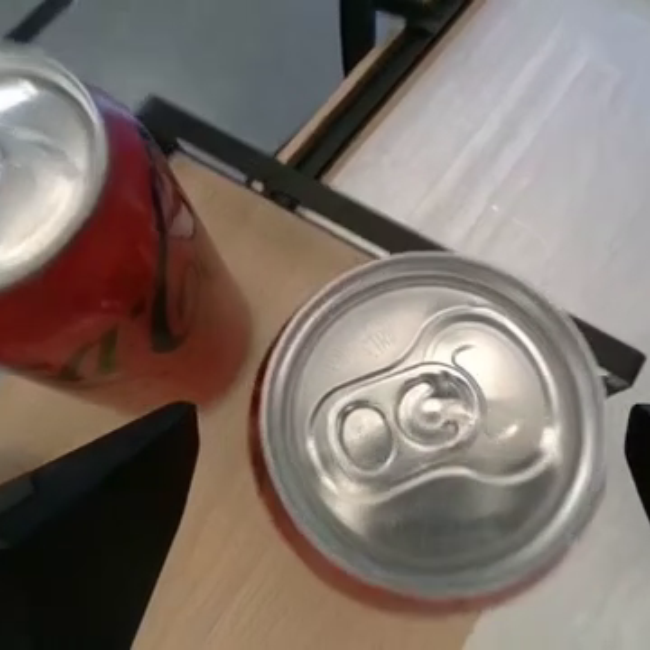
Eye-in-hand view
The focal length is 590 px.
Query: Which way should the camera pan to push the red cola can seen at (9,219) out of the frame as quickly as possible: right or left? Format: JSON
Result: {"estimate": "right"}
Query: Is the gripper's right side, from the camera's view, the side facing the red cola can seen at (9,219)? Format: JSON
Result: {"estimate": "no"}
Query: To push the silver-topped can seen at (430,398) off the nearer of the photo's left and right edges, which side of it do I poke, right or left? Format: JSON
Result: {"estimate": "left"}
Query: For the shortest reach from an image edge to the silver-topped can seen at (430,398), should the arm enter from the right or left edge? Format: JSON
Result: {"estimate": "right"}
